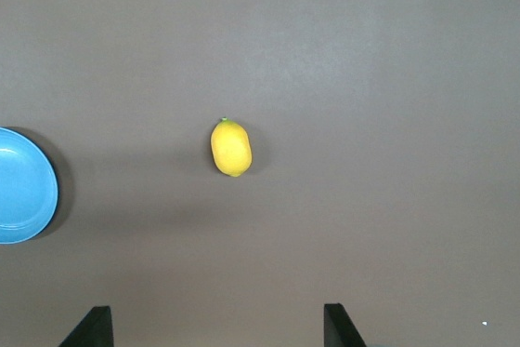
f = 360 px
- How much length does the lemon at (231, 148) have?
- 9.1 centimeters
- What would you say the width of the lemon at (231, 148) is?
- 5.8 centimeters
